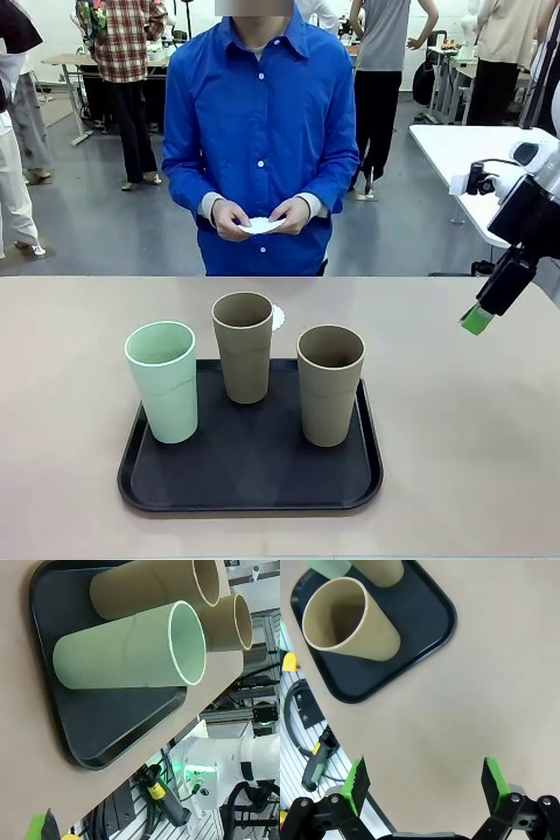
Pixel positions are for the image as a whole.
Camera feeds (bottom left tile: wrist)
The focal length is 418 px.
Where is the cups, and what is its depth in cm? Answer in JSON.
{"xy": [127, 648], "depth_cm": 40.7}
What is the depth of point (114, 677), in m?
0.430
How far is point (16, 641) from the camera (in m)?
0.413
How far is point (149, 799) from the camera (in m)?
0.853
